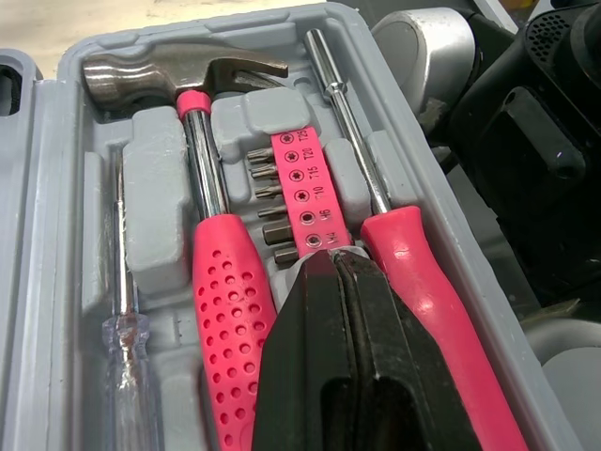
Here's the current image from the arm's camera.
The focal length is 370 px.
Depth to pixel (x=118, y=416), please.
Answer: 8.6 cm
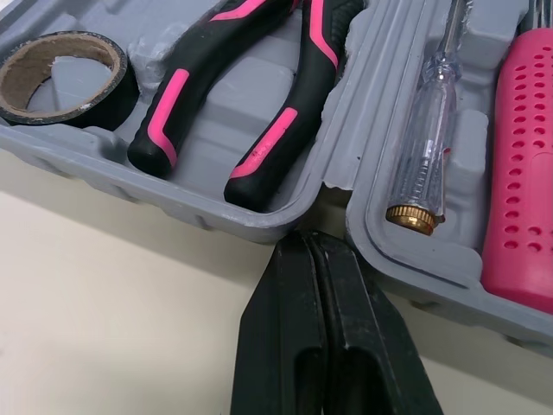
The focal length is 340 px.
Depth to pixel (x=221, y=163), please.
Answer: 10.5 cm
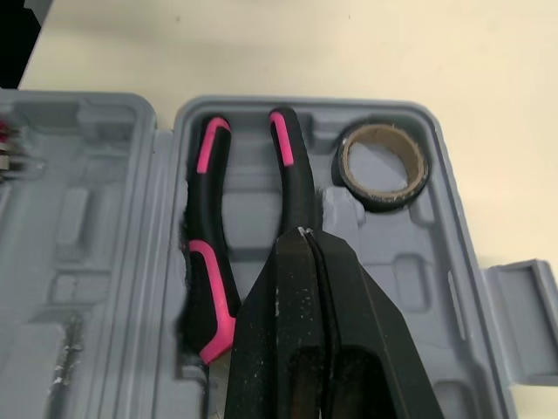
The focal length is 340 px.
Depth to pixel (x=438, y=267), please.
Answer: 14.0 cm
